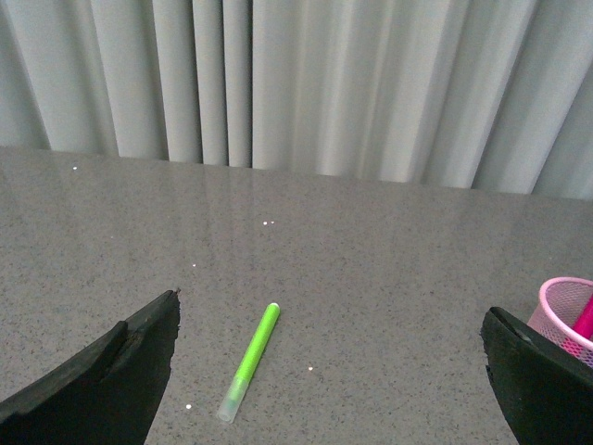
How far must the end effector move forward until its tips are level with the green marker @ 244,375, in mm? 147 mm
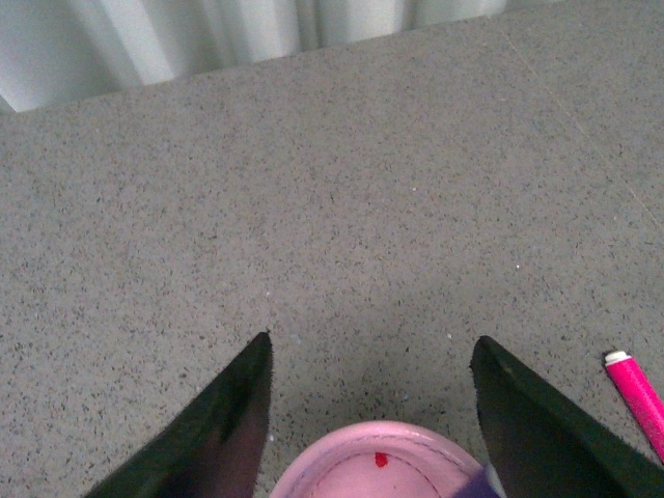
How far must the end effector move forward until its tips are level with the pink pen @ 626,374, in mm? 91 mm
